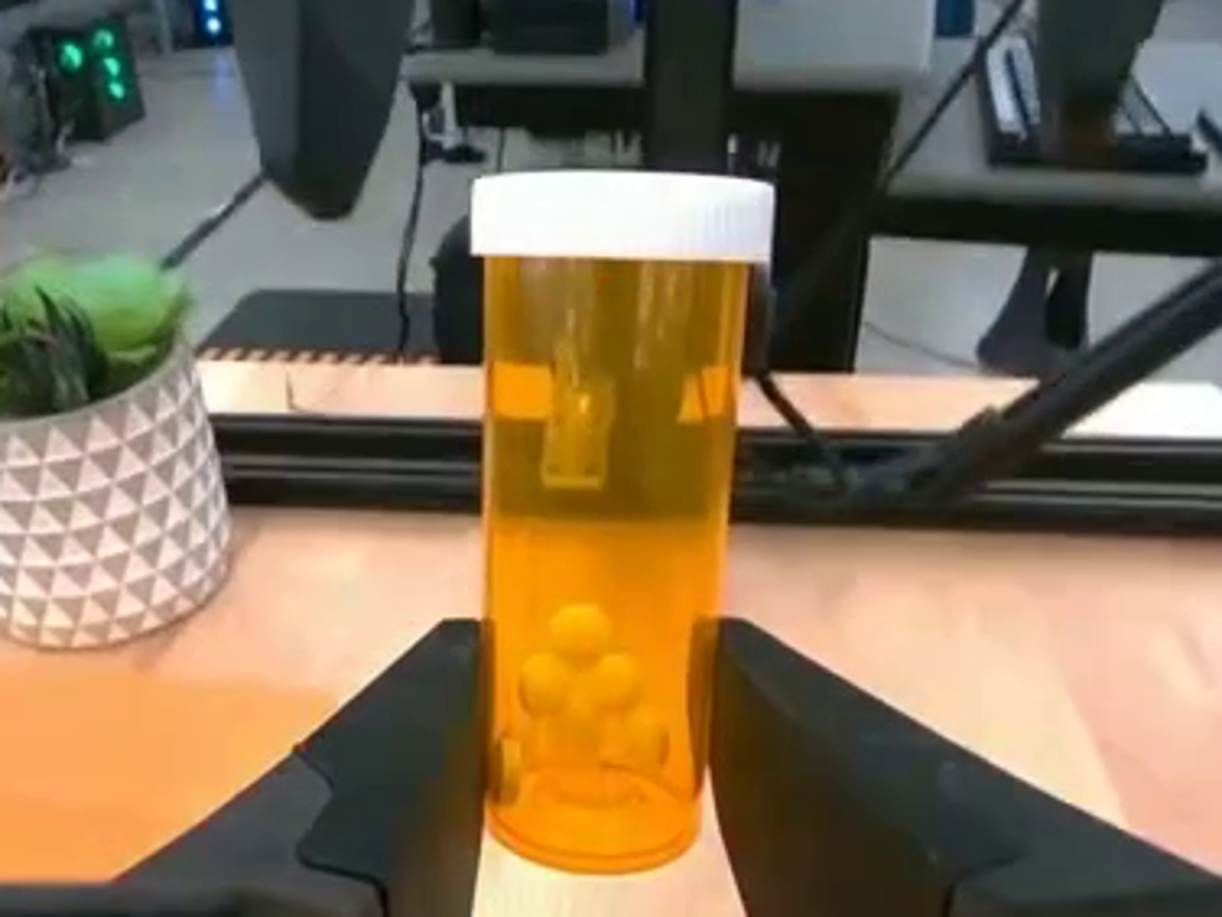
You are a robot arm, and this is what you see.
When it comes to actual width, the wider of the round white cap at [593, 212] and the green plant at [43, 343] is the green plant.
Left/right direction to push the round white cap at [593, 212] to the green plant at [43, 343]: left.
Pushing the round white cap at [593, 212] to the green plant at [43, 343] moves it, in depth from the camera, farther
